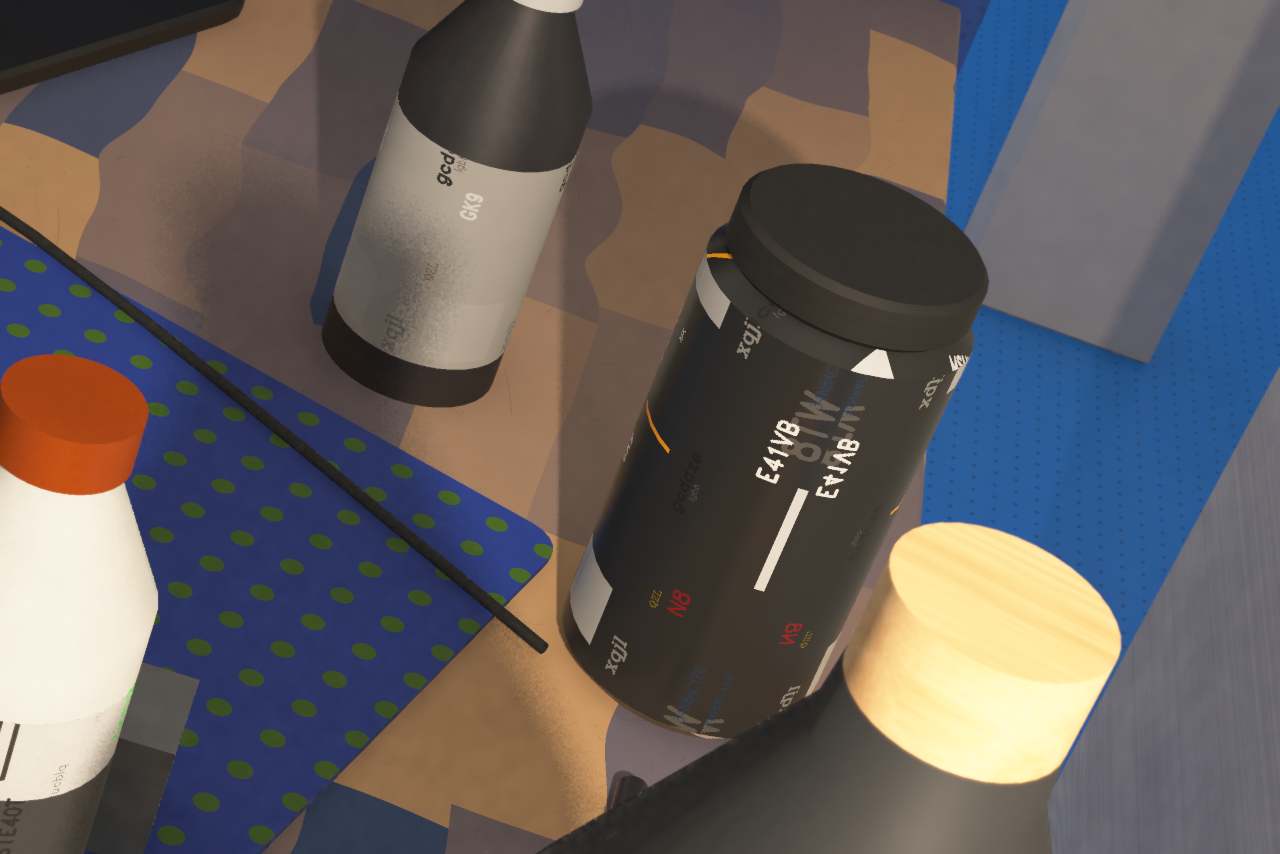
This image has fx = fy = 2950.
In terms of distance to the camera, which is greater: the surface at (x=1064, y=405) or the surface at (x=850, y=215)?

the surface at (x=1064, y=405)

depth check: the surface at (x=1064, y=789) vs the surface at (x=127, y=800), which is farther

the surface at (x=1064, y=789)

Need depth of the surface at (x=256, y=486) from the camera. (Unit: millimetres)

858 millimetres

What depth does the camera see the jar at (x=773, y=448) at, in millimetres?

773 millimetres

